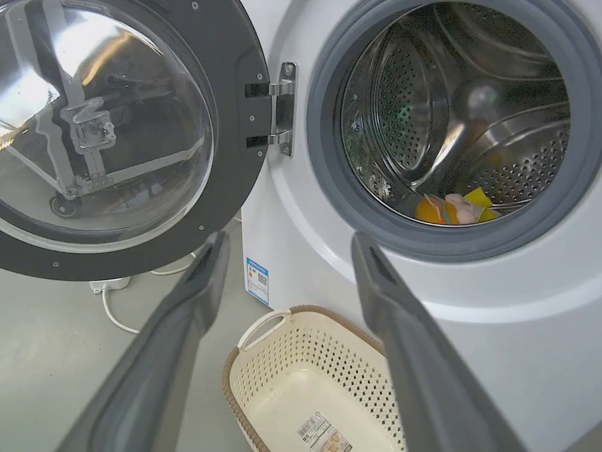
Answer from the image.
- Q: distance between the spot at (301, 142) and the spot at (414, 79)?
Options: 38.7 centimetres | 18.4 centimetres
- 38.7 centimetres
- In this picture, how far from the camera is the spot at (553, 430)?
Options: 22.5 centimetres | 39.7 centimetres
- 39.7 centimetres
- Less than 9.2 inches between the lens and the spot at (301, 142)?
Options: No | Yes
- No
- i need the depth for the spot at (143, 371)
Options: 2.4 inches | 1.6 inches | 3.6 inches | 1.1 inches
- 2.4 inches
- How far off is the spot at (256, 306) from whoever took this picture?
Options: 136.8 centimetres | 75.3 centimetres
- 75.3 centimetres
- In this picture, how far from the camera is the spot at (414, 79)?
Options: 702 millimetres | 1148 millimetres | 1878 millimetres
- 702 millimetres
